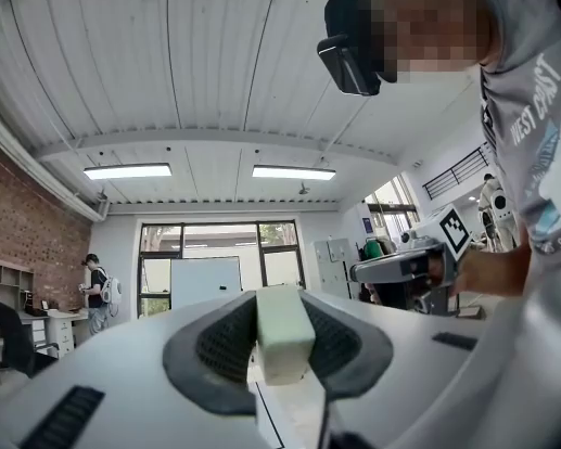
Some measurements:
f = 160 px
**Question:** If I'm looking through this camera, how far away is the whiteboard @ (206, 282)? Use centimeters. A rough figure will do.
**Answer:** About 266 cm from the camera.

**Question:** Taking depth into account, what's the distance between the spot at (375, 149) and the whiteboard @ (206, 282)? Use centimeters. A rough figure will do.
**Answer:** I get 338 cm.

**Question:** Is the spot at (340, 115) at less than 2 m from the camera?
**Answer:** yes

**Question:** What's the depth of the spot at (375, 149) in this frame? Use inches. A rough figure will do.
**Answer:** 75 in, roughly.

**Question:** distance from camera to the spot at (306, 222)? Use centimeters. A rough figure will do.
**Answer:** About 346 cm.

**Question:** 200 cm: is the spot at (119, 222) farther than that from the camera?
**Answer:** yes

